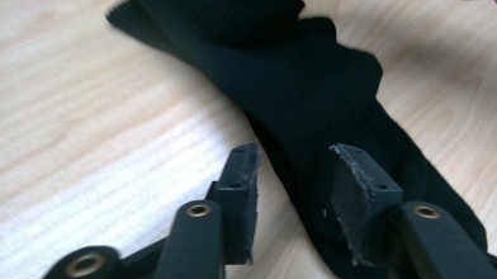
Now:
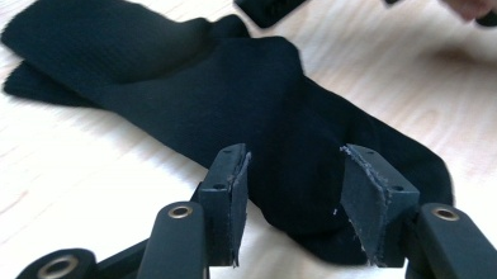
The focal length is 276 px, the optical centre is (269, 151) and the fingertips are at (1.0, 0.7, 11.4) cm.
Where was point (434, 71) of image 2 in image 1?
[454, 74]
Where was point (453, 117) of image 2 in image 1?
[466, 119]
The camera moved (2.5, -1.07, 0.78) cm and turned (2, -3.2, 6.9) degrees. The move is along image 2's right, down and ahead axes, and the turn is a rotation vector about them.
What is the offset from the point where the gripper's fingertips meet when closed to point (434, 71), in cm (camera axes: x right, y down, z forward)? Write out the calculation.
In image 1: (454, 74)
Lens distortion: small
Without the rotation = (454, 74) rotated by (-2, 3.2, -6.9) degrees = (465, 58)
Parallax in x = 465 - 434 = 31 px
Pixels from centre = 465 - 269 = 196 px
Depth = (focal length × move right - pixels from centre × move ahead) / parallax = (276 × 2.5 - 196 × 0.78) / 31 = (690 - 152.88) / 31 = 537.12 / 31 = 17.3 cm
Right of the camera ≈ 10.5 cm
Down from the camera ≈ -5.0 cm
Offset = (right, down, depth) - fingertips = (10.5, -5.0, 17.3) - (1.0, 0.7, 11.4) = (9.5, -5.7, 5.9) cm
Between the fingers? no
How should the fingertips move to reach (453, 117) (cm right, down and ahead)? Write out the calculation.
In image 1: (466, 119)
Lens distortion: small
Without the rotation = (466, 119) rotated by (-2, 3.2, -6.9) degrees = (484, 102)
Parallax in x = 484 - 453 = 31 px
Pixels from centre = 484 - 269 = 215 px
Depth = (focal length × move right - pixels from centre × move ahead) / parallax = (276 × 2.5 - 215 × 0.78) / 31 = (690 - 167.7) / 31 = 522.3 / 31 = 16.8 cm
Right of the camera = (x - centre x) × depth / focal length = (453 - 269) × 16.8 / 276 = 11.2 cm
Down from the camera = (y - centre y) × depth / focal length = (117 - 151) × 16.8 / 276 = -2.1 cm
Offset = (right, down, depth) - fingertips = (11.2, -2.1, 16.8) - (1.0, 0.7, 11.4) = (10.2, -2.8, 5.4) cm
Between the fingers? no
